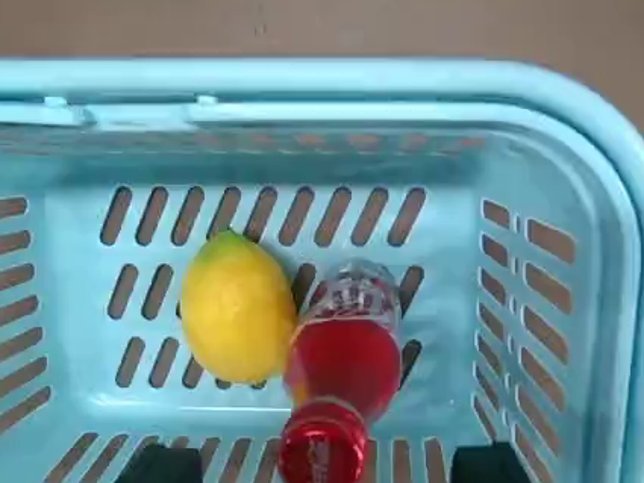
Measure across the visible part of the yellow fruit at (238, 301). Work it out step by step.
True size ≈ 8.0 cm
Endpoints: (227, 382), (248, 238)
Apparent size = √((248 - 227)² + (382 - 238)²) = 146 px
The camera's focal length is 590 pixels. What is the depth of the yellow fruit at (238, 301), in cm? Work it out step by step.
Distance = focal length × true size / apparent size = 590 × 8.0 / 146 = 32.3 cm
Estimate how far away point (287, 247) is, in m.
0.35
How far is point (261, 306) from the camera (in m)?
0.31
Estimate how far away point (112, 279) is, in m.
0.36
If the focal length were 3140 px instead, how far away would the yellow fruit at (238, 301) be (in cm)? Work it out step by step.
Distance = focal length × true size / apparent size = 3140 × 8.0 / 146 = 172.1 cm
